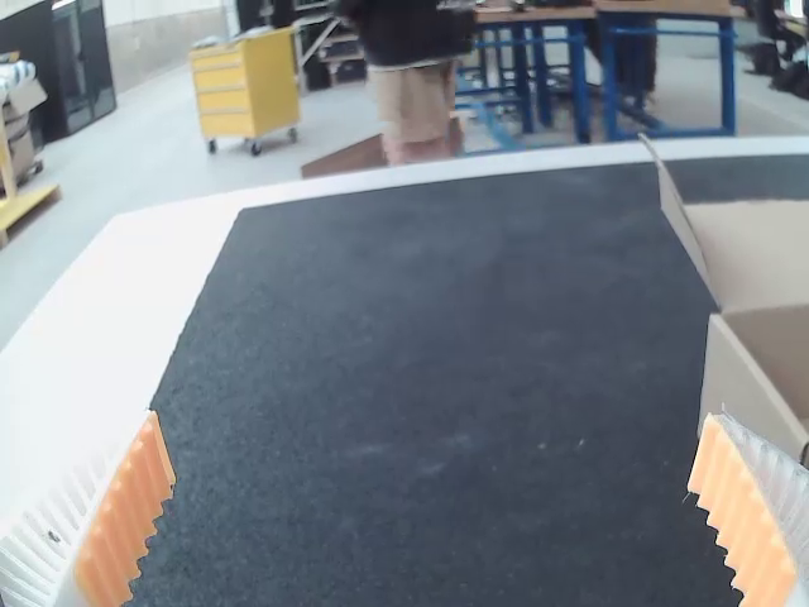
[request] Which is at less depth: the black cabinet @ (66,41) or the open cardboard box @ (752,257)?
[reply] open cardboard box
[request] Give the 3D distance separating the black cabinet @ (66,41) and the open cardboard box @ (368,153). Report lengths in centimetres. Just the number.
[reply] 495.1
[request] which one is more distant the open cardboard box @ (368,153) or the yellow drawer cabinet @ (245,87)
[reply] yellow drawer cabinet
